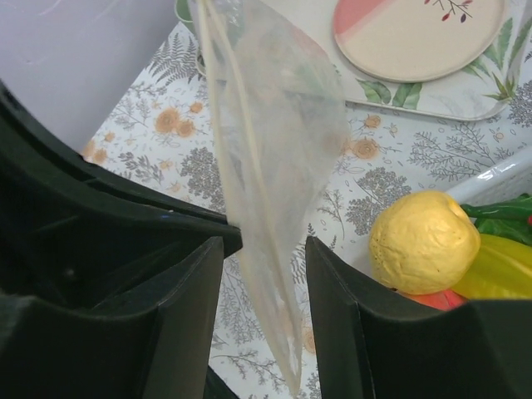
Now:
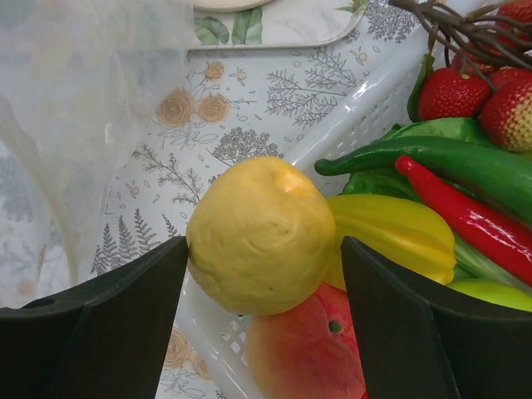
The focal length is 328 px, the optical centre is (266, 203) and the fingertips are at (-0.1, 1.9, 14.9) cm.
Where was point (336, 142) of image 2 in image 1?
[477, 195]
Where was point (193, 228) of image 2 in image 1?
[390, 223]
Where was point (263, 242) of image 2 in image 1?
[443, 240]
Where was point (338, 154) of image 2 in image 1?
[475, 204]
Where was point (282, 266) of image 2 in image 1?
[451, 258]
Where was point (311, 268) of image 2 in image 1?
[464, 266]
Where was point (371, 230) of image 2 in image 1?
[504, 258]
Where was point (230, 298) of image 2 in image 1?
[405, 272]
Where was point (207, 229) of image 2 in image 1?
[404, 225]
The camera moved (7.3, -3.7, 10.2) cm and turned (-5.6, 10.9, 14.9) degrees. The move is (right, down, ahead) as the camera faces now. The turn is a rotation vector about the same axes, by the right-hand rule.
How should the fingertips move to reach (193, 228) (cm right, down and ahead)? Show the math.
Match in image 1: (390, 223)
Lens distortion: small
Corrected for the turn = (390, 223) rotated by (5.6, -10.9, -14.9) degrees = (320, 168)
Parallax in x = 320 − 193 = 127 px
Pixels from centre = 320 − 266 = 54 px
Depth = (focal length × move right − pixels from centre × move ahead) / parallax = (328 × 7.3 − 54 × 10.2) / 127 = (2394.4 − 550.8) / 127 = 1843.6 / 127 = 14.5 cm
Right of the camera = (x − centre x) × depth / focal length = (193 − 266) × 14.5 / 328 = -3.2 cm
Down from the camera = (y − centre y) × depth / focal length = (228 − 203) × 14.5 / 328 = 1.1 cm
From the fingertips = (right, down, depth) − fingertips = (-3.2, 1.1, 14.5) − (-0.1, 1.9, 14.9) = (-3.1, -0.8, -0.4) cm
If I closed now, would that point be between the fingertips? maybe
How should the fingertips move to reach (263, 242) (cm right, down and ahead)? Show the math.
Match in image 1: (443, 240)
Lens distortion: small
Corrected for the turn = (443, 240) rotated by (5.6, -10.9, -14.9) degrees = (369, 171)
Parallax in x = 369 − 263 = 106 px
Pixels from centre = 369 − 266 = 103 px
Depth = (focal length × move right − pixels from centre × move ahead) / parallax = (328 × 7.3 − 103 × 10.2) / 106 = (2394.4 − 1050.6) / 106 = 1343.8 / 106 = 12.7 cm
Right of the camera = (x − centre x) × depth / focal length = (263 − 266) × 12.7 / 328 = -0.1 cm
Down from the camera = (y − centre y) × depth / focal length = (242 − 203) × 12.7 / 328 = 1.5 cm
From the fingertips = (right, down, depth) − fingertips = (-0.1, 1.5, 12.7) − (-0.1, 1.9, 14.9) = (0.0, -0.4, -2.2) cm
If I closed now, would that point be between the fingertips? no
